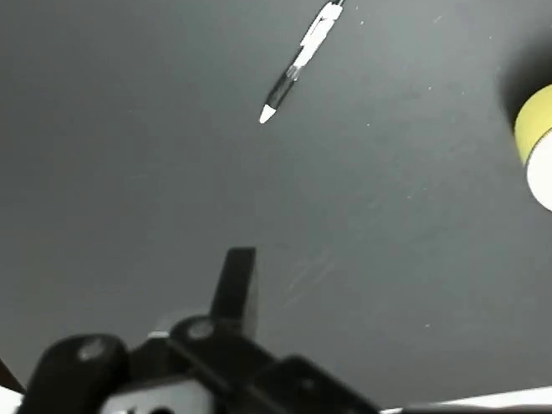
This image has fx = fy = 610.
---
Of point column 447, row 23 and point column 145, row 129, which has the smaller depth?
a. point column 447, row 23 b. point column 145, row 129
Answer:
a.
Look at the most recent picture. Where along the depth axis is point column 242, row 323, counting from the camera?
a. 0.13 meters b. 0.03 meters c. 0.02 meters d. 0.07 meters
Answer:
a.
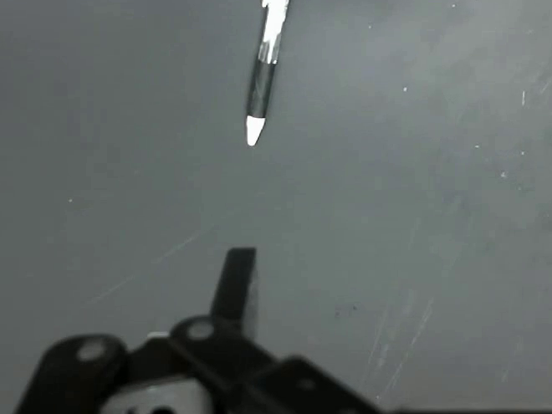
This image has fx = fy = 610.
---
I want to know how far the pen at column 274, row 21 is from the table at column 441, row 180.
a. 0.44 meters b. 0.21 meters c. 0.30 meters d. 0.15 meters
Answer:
d.
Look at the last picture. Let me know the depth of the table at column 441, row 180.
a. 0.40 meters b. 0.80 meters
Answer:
a.
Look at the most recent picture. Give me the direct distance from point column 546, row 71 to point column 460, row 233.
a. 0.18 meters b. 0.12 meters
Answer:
b.
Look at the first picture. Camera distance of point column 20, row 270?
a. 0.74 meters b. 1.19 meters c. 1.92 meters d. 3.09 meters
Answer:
a.
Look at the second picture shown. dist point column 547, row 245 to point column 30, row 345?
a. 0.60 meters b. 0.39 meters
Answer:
b.
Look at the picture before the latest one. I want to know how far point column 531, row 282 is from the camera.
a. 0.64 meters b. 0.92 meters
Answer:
a.
